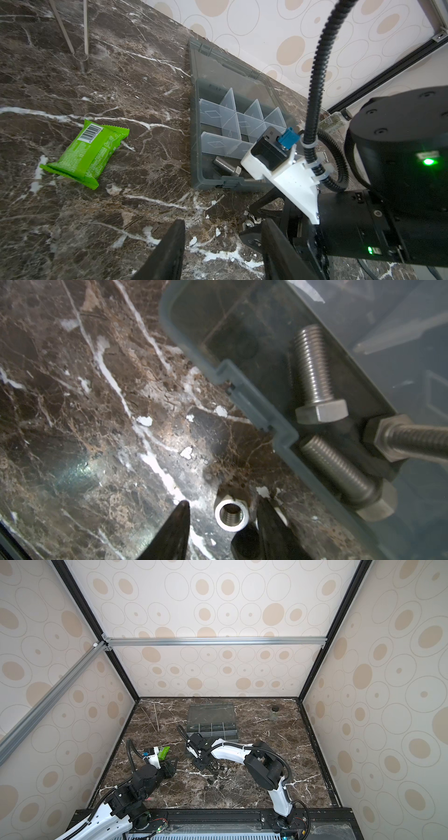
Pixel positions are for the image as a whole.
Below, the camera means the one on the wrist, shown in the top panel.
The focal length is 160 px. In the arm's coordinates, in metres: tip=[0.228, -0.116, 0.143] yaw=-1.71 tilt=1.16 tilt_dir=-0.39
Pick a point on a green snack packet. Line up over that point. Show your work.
Green snack packet: pixel (89, 153)
Going straight down, the gripper lands at: (162, 246)
Offset right in the image: about -0.106 m
Offset up in the image: about 0.081 m
Image right, in the arm's axes = (cos(yaw), sin(yaw)) = (cos(-1.71), sin(-1.71)) = (-0.139, -0.990)
Image up, in the arm's axes = (-sin(yaw), cos(yaw)) = (0.990, -0.139)
Move = offset right * image right + offset up * image up = -0.106 * (-0.139, -0.990) + 0.081 * (0.990, -0.139) = (0.095, 0.094) m
Target = tip + move = (0.228, -0.116) + (0.095, 0.094) = (0.323, -0.022) m
Distance to move = sqrt(0.095^2 + 0.094^2) = 0.134 m
Already lined up (within 0.02 m)? 0.134 >= 0.02, so no
